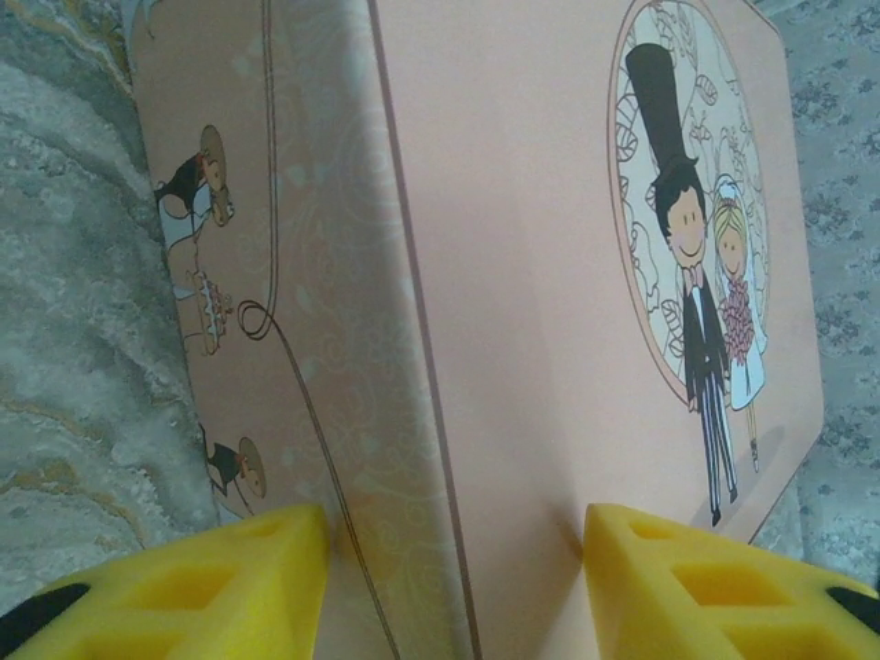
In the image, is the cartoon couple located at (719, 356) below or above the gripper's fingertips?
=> Above
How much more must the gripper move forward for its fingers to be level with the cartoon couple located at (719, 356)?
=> 0.065 meters
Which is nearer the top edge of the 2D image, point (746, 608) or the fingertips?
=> The fingertips
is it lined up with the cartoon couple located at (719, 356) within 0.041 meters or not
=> No
